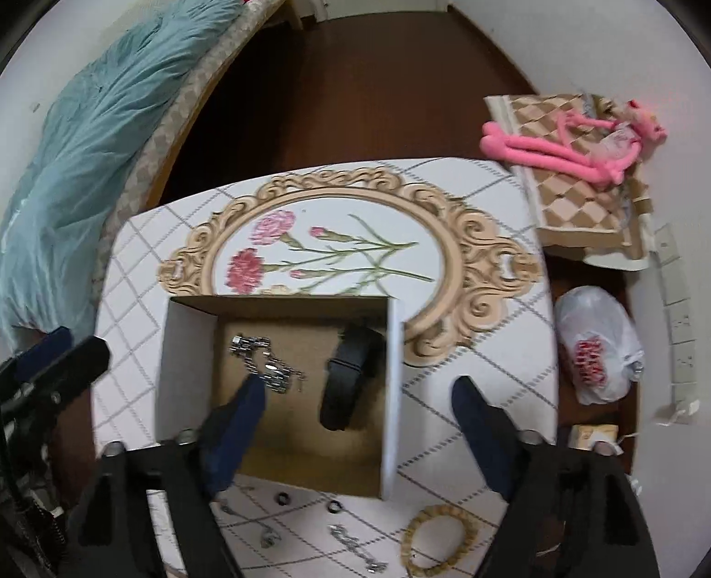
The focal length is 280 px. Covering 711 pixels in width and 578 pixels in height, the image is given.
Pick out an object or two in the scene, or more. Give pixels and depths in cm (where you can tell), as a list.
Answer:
- pink plush toy (563, 163): 46.1 cm
- small table (498, 373): 19.8 cm
- silver metal link bracelet (263, 364)
- black band (348, 378)
- open cardboard box (185, 359): 20.3 cm
- knotted white plastic bag (599, 345): 40.9 cm

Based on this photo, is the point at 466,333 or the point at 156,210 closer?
the point at 466,333

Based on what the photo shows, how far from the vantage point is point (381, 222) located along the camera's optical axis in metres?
0.253

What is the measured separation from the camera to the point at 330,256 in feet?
0.825

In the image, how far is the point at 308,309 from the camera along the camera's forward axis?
20.0 cm

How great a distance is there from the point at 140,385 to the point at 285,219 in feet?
0.849

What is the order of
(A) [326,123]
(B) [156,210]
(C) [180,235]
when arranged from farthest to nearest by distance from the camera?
1. (A) [326,123]
2. (B) [156,210]
3. (C) [180,235]

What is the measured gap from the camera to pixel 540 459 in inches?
2.18

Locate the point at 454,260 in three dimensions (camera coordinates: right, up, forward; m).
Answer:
(0.084, 0.025, 0.231)

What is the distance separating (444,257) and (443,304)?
4.2 cm

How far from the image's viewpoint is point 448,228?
0.791ft

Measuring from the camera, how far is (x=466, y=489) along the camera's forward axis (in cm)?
17.4

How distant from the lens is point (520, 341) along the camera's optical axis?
0.202 m

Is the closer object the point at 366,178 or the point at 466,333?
the point at 466,333

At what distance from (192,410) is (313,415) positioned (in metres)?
0.110

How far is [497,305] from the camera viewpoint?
8.42 inches

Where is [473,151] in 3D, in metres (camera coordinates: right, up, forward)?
(0.381, 0.452, 0.792)

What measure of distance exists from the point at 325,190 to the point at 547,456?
10.87 inches
